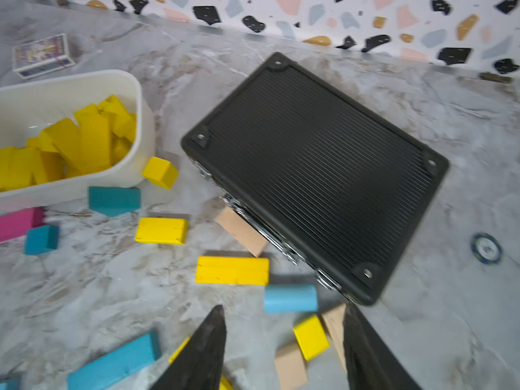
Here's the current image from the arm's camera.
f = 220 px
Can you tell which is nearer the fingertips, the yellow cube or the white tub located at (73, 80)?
the yellow cube

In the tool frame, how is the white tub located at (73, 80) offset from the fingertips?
305 mm to the left, 74 mm up and 287 mm forward

